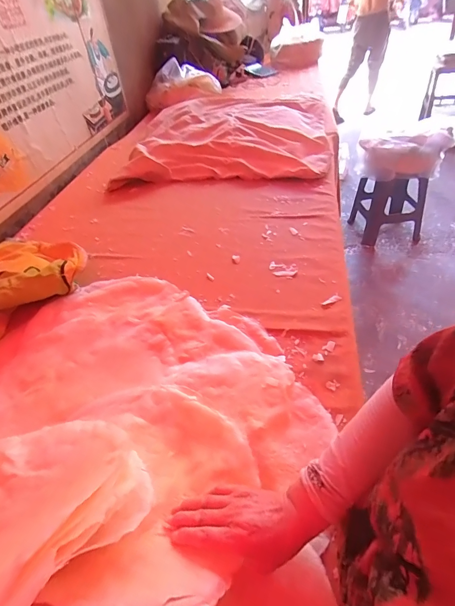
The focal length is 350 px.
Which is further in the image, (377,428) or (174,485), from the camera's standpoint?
(174,485)

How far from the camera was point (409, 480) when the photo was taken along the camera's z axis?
25.3cm

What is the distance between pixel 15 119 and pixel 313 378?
123.5cm

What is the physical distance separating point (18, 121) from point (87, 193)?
294 millimetres

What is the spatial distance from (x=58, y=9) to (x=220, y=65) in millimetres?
1292

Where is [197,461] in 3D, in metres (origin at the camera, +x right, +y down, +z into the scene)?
(-0.044, 0.231, 0.504)

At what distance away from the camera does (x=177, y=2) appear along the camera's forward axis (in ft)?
7.283

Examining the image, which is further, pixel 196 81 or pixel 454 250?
pixel 454 250

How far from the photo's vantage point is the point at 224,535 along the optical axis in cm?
38.2

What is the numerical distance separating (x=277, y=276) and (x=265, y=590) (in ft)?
1.915

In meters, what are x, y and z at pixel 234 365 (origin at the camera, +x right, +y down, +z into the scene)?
(0.012, 0.114, 0.630)

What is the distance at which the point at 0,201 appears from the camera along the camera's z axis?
1.072 metres

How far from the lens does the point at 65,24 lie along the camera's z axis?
4.558ft

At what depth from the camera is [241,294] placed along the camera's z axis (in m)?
0.788

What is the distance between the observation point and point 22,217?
1156 mm

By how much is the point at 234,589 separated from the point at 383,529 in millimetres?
239

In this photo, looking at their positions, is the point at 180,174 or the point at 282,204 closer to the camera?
the point at 282,204

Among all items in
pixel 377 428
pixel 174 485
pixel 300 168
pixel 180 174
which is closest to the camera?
pixel 377 428

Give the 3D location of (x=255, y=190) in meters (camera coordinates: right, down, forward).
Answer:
(0.094, -0.378, 1.159)

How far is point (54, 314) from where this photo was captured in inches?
31.27

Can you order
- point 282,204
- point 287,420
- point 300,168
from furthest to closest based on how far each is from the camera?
point 300,168
point 282,204
point 287,420

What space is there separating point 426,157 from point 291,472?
2.017 metres

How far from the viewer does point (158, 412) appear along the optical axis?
1.870 ft
